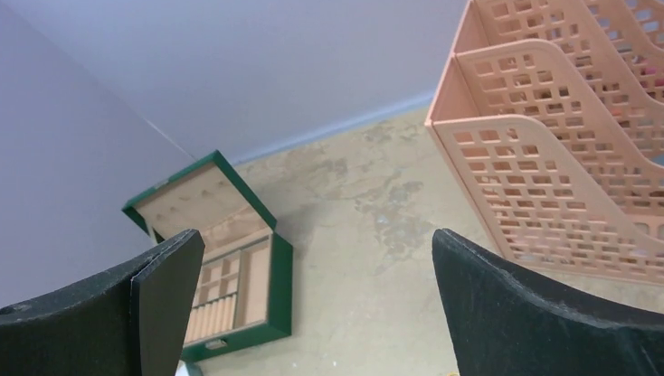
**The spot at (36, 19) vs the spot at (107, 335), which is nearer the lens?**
the spot at (107, 335)

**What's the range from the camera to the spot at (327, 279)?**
about 0.642 m

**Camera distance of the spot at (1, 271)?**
about 0.649 m

